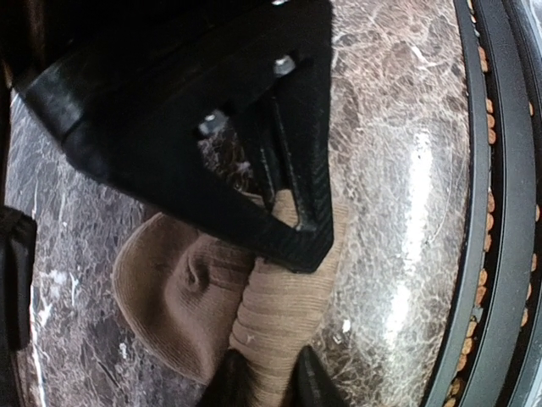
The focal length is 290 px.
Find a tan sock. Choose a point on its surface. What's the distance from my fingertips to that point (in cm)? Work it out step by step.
Where the fingertips would meet: at (270, 356), depth ≈ 9.0 cm
Tan sock: at (284, 303), depth ≈ 8.7 cm
Ahead = object depth - fingertip depth = 8.7 - 9.0 = -0.3 cm
Right of the fingertips ≈ 0.4 cm
Down from the fingertips ≈ -2.1 cm
Distance = √(ahead² + right² + down²) = √((-0.3)² + 0.4² + (-2.1)²) = 2.2 cm
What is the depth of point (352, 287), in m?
0.106
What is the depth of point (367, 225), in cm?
11.0
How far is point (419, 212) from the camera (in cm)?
10.6
